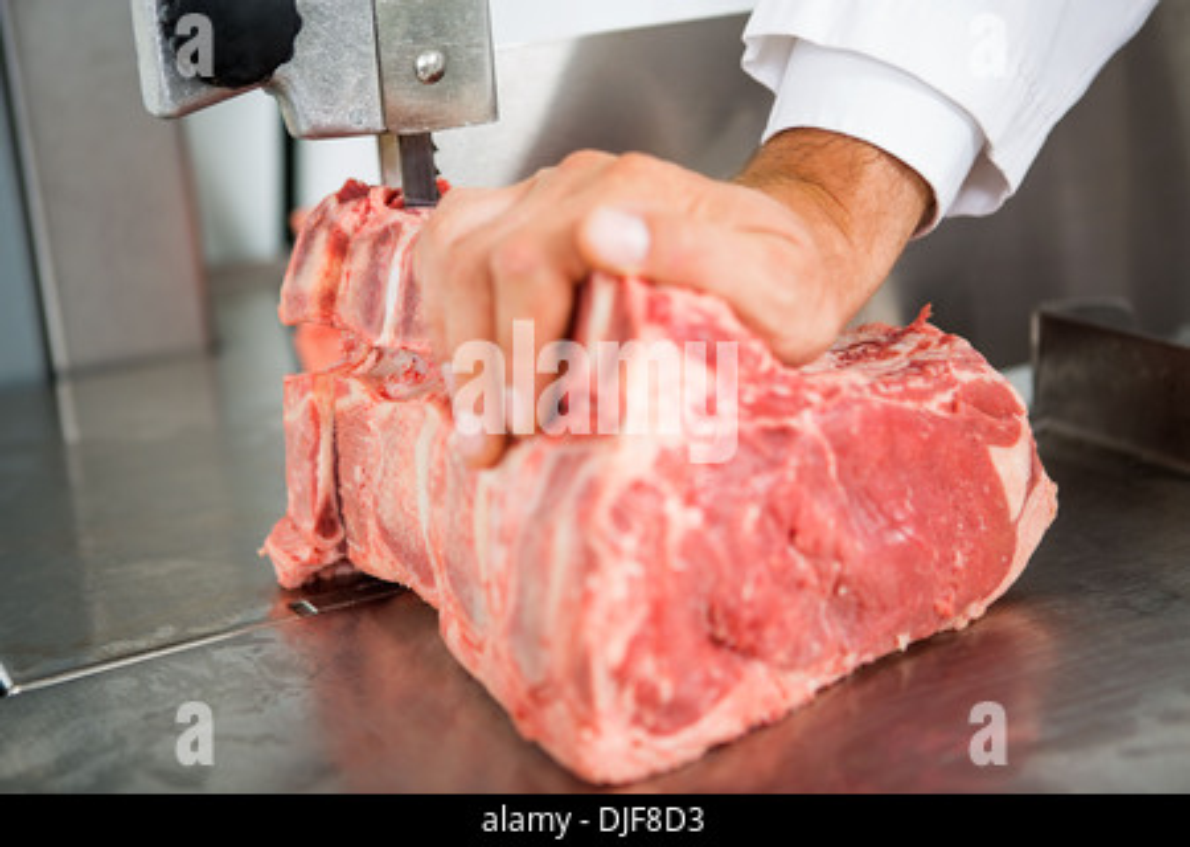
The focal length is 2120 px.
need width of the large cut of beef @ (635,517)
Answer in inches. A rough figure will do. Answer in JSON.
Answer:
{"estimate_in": 7}
